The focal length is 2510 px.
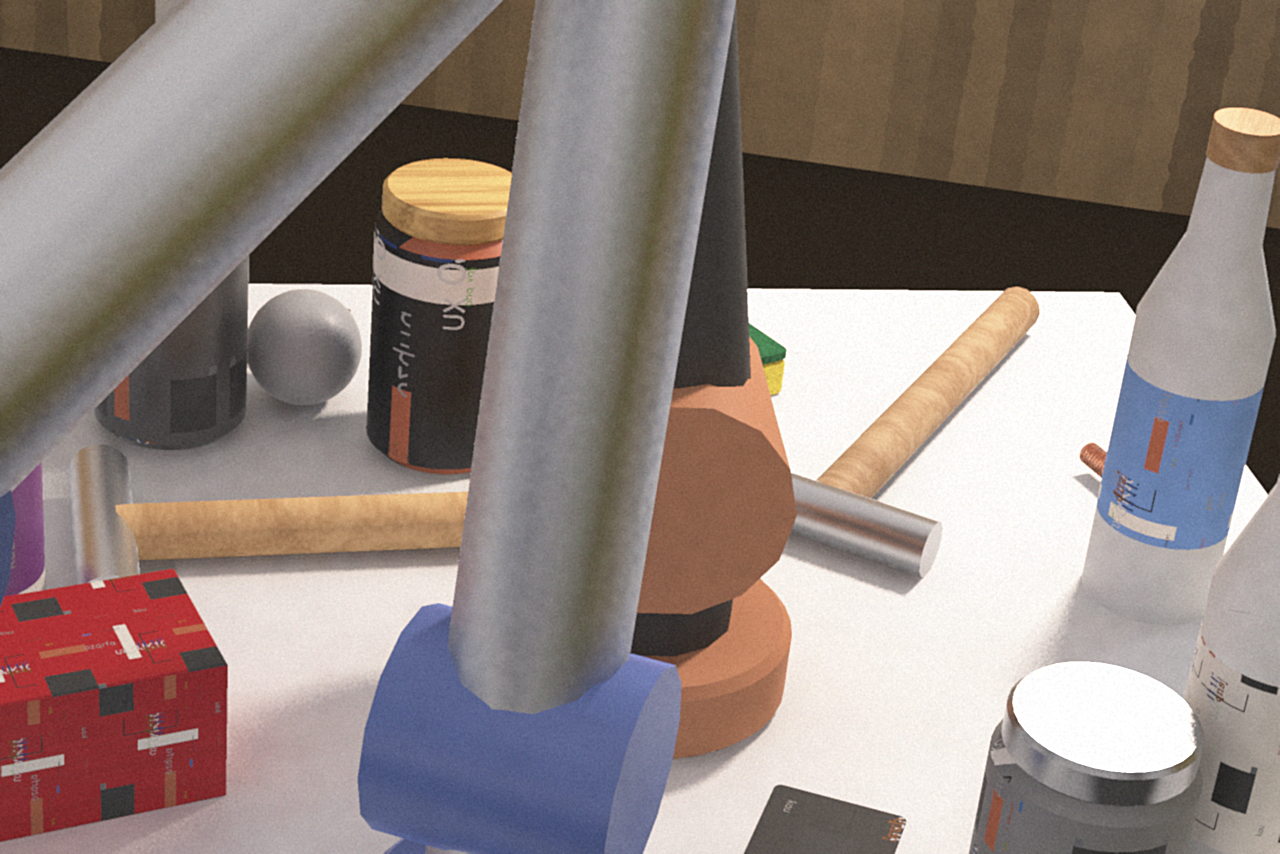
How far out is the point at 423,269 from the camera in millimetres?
1131

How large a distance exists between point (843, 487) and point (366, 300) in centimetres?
31.5

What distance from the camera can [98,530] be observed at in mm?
1068

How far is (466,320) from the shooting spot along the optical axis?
1143 millimetres

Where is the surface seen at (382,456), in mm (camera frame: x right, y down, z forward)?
(-123, 14, 1197)

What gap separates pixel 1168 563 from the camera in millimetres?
1112

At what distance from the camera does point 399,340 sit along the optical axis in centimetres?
115.4

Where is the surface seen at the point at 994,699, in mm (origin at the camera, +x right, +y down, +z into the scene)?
(150, 116, 1064)

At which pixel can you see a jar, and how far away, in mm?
(1090,766), 856 mm

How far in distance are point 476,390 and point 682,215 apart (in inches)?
16.29

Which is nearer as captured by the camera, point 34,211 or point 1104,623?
point 34,211

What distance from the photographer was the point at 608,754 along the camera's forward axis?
79.3 centimetres

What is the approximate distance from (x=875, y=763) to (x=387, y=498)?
9.93 inches

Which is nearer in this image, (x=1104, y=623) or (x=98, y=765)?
(x=98, y=765)

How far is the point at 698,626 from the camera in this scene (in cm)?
100.7

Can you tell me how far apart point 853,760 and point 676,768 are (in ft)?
0.242

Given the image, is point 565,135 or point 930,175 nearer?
point 565,135

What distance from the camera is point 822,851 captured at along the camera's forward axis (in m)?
0.962
